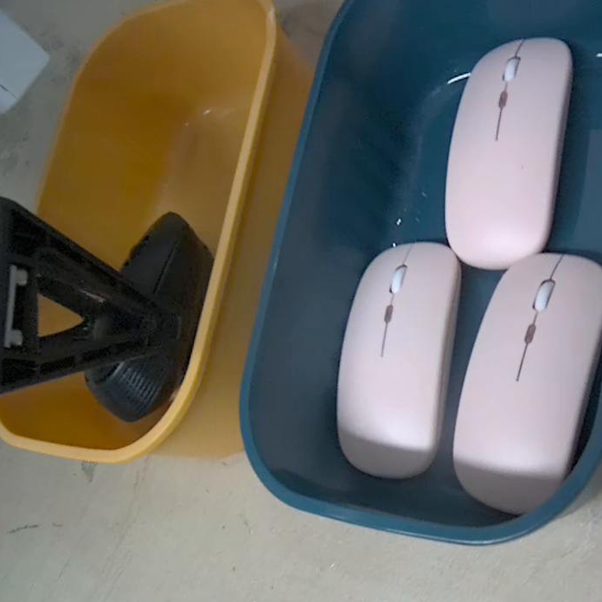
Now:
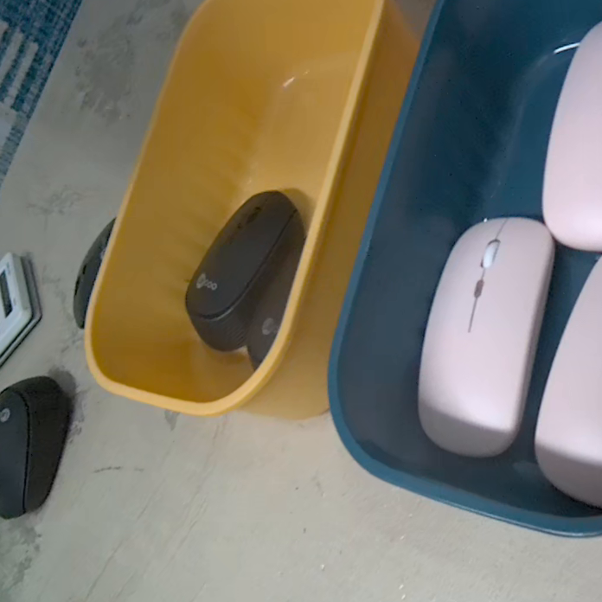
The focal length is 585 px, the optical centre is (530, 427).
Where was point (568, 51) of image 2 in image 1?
[460, 81]
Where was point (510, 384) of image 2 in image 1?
[426, 404]
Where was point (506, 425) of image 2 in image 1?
[424, 444]
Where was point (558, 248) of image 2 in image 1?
[463, 269]
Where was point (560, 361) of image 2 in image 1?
[470, 377]
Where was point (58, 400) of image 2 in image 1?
out of view
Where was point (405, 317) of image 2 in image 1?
[317, 346]
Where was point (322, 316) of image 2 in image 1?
[234, 352]
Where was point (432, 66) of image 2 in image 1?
[326, 102]
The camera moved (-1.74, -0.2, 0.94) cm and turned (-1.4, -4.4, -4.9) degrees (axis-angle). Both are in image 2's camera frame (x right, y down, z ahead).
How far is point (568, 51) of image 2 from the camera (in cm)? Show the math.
Match in image 1: (460, 81)
Lens distortion: small, but non-square pixels can throw off triangulation
Depth ≈ 30.6 cm
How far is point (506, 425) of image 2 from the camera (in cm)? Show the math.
Match in image 1: (424, 444)
Lens distortion: small
Without the rotation = (424, 444) rotated by (1.4, 4.4, 4.9) degrees = (469, 422)
Shift in x = 469 − 506 = -37 px
Pixels from centre = 469 − 530 = -61 px
Depth = (focal length × move right − pixels from centre × move ahead) / shift = (585 × (-1.74) − (-61) × 0.94) / (-37) = (-1017.9 − (-57.34)) / (-37) = -960.56 / (-37) = 26.0 cm
